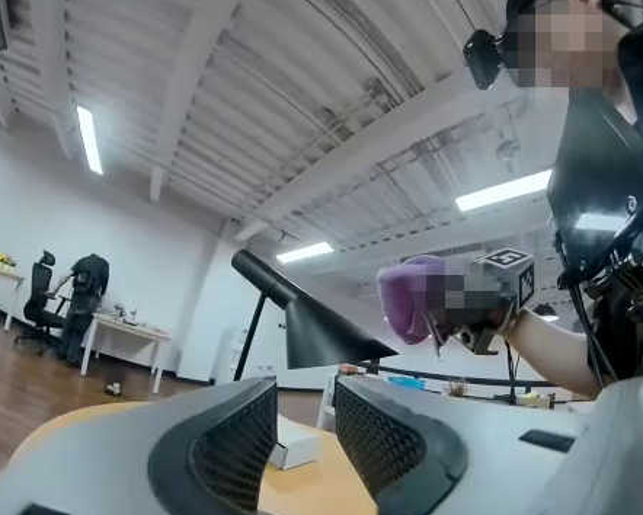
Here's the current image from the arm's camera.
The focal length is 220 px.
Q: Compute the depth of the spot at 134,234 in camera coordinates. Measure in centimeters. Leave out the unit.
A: 269.0
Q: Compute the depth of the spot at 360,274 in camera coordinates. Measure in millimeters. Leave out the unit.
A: 5012
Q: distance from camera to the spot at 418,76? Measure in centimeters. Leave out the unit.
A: 135.3
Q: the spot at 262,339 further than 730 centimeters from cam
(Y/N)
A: N
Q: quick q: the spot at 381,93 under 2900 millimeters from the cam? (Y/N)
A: Y
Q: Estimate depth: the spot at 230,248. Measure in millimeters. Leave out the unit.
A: 3684
